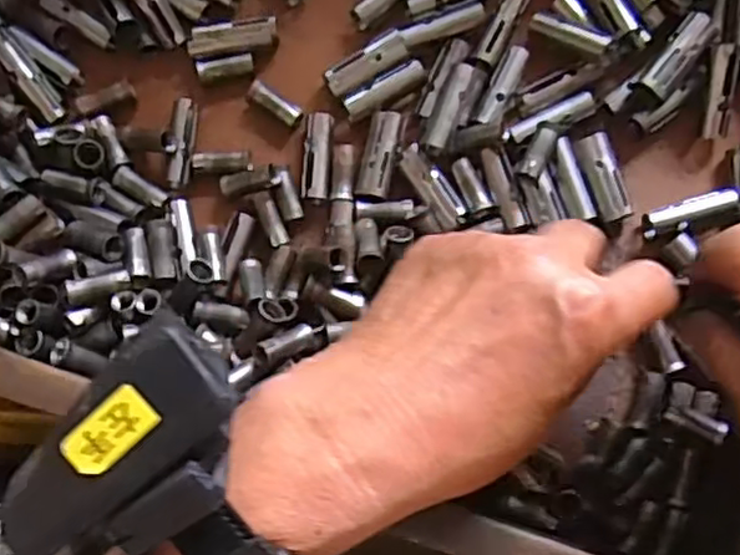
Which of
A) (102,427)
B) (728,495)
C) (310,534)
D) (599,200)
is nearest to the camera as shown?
(102,427)

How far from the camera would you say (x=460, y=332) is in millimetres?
237

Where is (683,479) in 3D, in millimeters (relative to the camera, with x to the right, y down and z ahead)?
(128, 83, 317)

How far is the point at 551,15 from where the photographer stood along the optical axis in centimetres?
35.2

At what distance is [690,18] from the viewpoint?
1.111 ft

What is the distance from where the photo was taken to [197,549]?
21.4 cm

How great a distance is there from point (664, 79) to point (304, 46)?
0.498 ft

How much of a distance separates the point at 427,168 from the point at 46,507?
210 millimetres

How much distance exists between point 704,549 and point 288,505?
173 millimetres

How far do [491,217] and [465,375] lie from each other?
126 millimetres

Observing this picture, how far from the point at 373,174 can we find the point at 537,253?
0.112m

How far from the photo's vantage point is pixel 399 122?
346mm

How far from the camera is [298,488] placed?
8.62 inches

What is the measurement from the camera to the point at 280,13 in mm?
362

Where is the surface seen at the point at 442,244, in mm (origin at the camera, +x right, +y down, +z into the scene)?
(23, -10, 259)

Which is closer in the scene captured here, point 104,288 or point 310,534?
point 310,534

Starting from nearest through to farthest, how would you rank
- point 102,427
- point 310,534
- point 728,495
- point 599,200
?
point 102,427, point 310,534, point 728,495, point 599,200

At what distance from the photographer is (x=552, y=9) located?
0.354 metres

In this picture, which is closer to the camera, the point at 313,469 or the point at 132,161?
the point at 313,469

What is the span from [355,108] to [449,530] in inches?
7.09

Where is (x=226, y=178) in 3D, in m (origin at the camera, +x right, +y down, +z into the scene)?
(-0.061, -0.041, 0.339)

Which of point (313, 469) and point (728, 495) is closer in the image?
point (313, 469)

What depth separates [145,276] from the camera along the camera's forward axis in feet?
1.045
